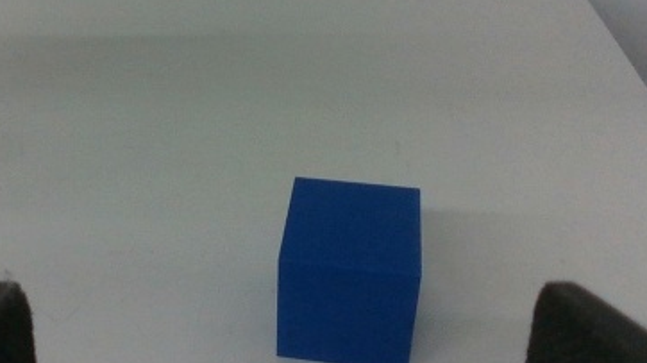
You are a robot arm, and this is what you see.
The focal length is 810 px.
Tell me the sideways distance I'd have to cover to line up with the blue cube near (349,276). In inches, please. 1.2in right.
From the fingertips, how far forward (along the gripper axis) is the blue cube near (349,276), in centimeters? Approx. 14.3cm.
